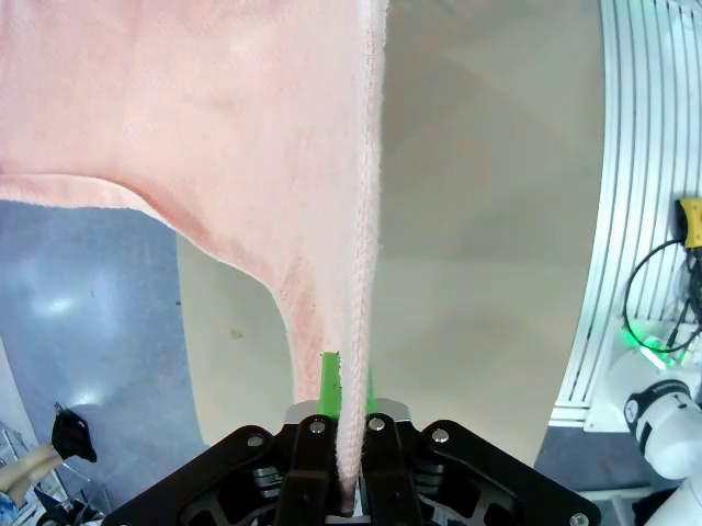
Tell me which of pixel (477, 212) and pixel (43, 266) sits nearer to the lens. Should be pixel (477, 212).
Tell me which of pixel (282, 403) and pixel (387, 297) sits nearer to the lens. Should be pixel (387, 297).
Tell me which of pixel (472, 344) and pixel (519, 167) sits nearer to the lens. Should be pixel (519, 167).
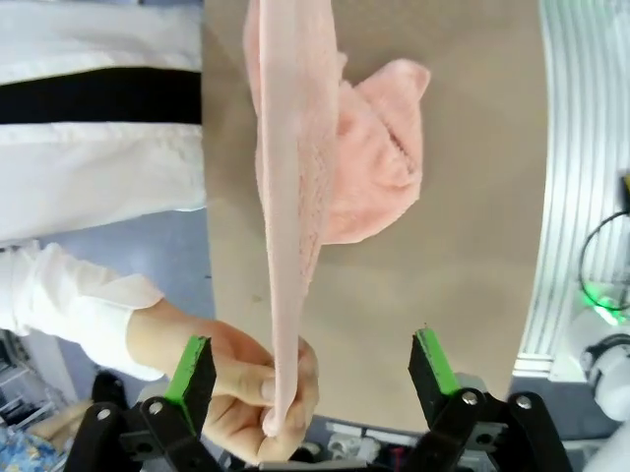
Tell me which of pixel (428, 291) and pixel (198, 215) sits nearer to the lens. Should be pixel (428, 291).
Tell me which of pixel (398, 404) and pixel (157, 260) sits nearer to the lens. Should be pixel (398, 404).
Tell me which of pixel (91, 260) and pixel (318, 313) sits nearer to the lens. Should be pixel (318, 313).
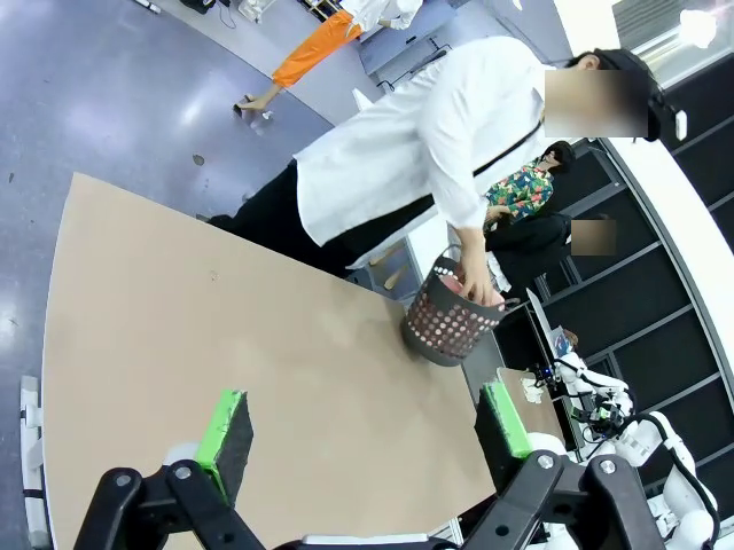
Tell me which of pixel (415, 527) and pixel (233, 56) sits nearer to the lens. Should be pixel (415, 527).
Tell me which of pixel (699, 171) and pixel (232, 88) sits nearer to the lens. Should be pixel (232, 88).
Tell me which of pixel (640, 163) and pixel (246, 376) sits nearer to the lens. Should be pixel (246, 376).
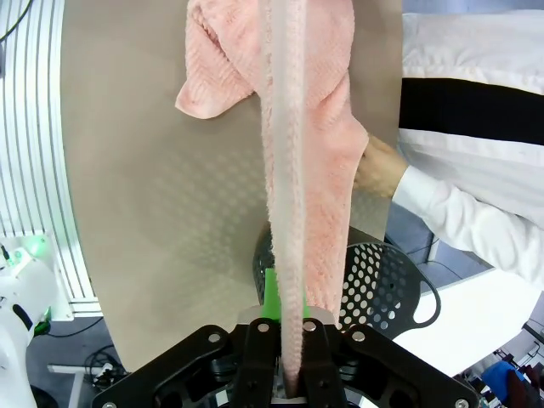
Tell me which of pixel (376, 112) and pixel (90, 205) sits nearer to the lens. Should be pixel (90, 205).
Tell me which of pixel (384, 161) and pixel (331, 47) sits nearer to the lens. Should be pixel (331, 47).
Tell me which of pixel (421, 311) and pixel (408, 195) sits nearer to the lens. Should be pixel (408, 195).
